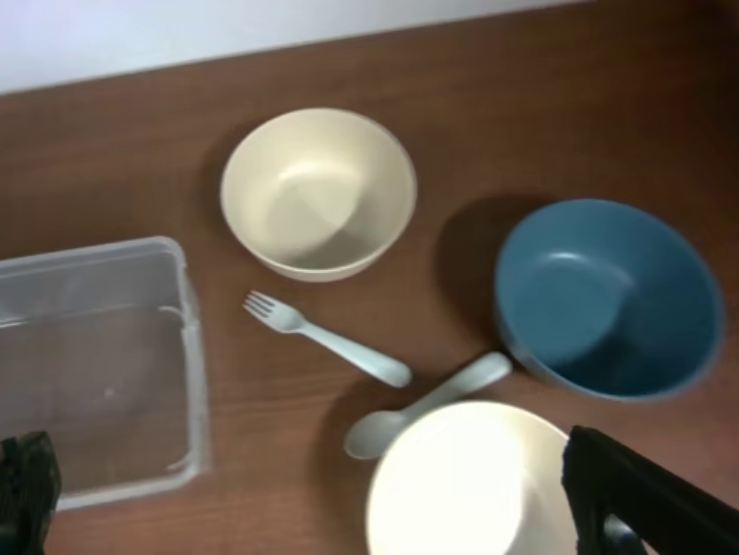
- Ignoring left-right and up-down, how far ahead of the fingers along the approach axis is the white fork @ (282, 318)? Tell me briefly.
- 32.8cm more.
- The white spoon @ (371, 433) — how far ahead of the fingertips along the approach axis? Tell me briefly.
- About 25.1cm along the axis.
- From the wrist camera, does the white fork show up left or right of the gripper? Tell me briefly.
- Left for the white fork.
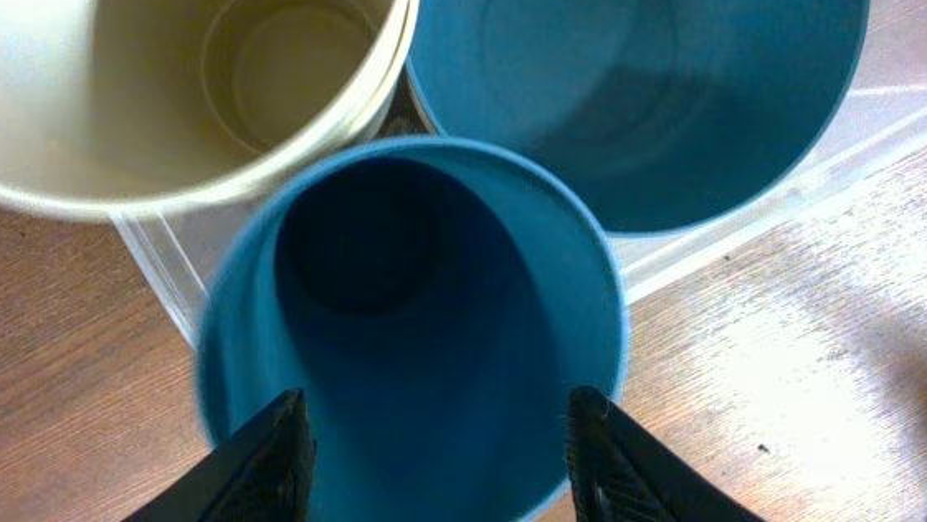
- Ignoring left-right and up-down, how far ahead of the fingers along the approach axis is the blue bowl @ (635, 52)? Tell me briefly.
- 19.2cm more.
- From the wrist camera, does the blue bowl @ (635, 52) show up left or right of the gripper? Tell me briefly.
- Right for the blue bowl @ (635, 52).
